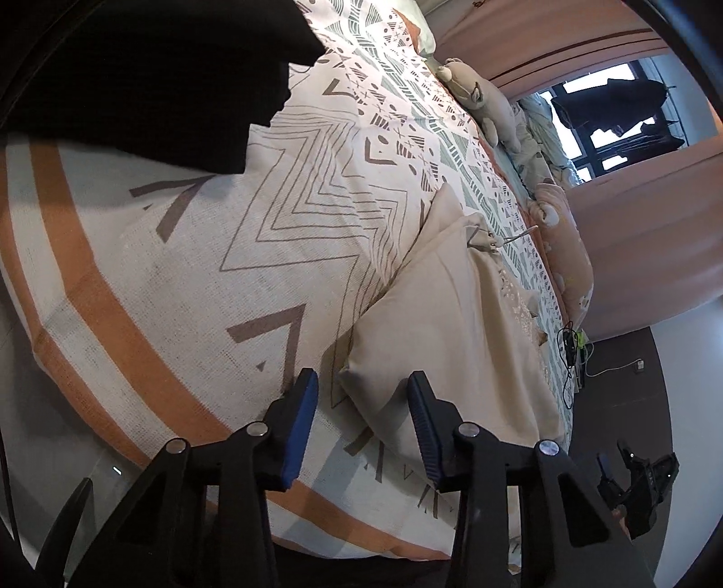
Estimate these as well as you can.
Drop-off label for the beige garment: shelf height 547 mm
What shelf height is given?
The shelf height given is 547 mm.
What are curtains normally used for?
Curtains are normally used to block light and give privacy.
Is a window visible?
Yes, at the upper right.
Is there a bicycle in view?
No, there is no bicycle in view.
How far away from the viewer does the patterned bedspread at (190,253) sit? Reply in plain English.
Roughly 9.1 cm.
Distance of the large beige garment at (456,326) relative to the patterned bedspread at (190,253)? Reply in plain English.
Close to 16.6 cm.
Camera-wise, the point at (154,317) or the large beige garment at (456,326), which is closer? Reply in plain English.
The point at (154,317) is closest.
